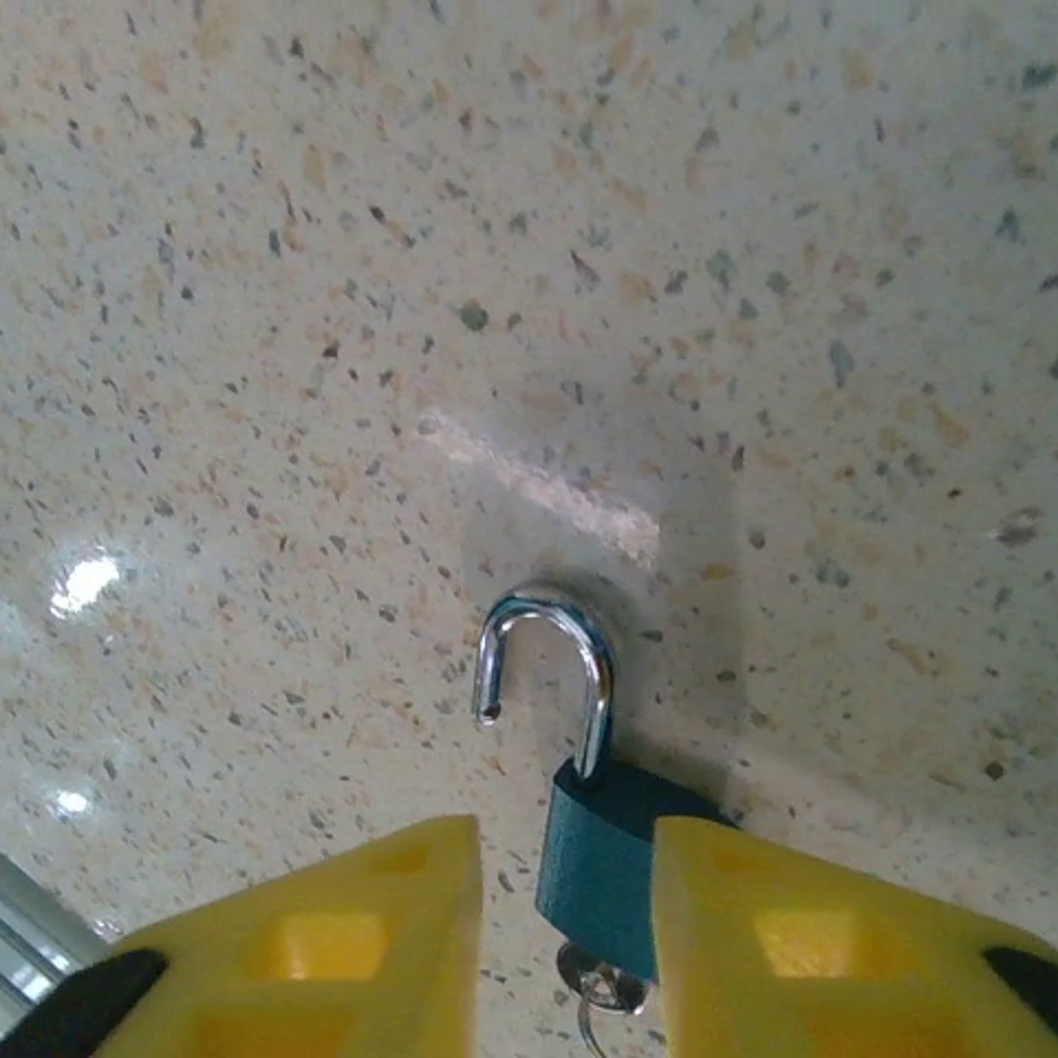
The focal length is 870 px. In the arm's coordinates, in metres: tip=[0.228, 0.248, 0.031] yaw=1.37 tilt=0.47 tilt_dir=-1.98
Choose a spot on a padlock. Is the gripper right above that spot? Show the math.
Padlock: at (596, 847)
Going straight down, the gripper lands at: (647, 742)
Error right in the picture ≈ -0.003 m
Error up in the picture ≈ -0.011 m
Picture right, in the arm's axes = (cos(yaw), sin(yaw)) = (cos(1.37), sin(1.37)) = (0.199, 0.980)
Picture up, in the arm's axes = (-sin(yaw), cos(yaw)) = (-0.980, 0.199)
Move = error right × picture right + error up × picture up = -0.003 × (0.199, 0.980) + (-0.011) × (-0.980, 0.199) = (0.010, -0.005) m
Goal = tip + move = (0.228, 0.248) + (0.010, -0.005) = (0.238, 0.243) m
Length of the move = √(0.010² + (-0.005)²) = 0.011 m
Lined up (within 0.02 m)? 0.011 < 0.02, so yes
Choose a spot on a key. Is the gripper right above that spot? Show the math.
Key: at (596, 984)
Going straight down, the gripper lands at: (647, 742)
Error right in the picture ≈ -0.006 m
Error up in the picture ≈ -0.043 m
Picture right, in the arm's axes = (cos(yaw), sin(yaw)) = (cos(1.37), sin(1.37)) = (0.199, 0.980)
Picture up, in the arm's axes = (-sin(yaw), cos(yaw)) = (-0.980, 0.199)
Move = error right × picture right + error up × picture up = -0.006 × (0.199, 0.980) + (-0.043) × (-0.980, 0.199) = (0.041, -0.014) m
Goal = tip + move = (0.228, 0.248) + (0.041, -0.014) = (0.269, 0.234) m
Length of the move = √(0.041² + (-0.014)²) = 0.043 m
Lined up (within 0.02 m)? 0.043 ≥ 0.02, so no
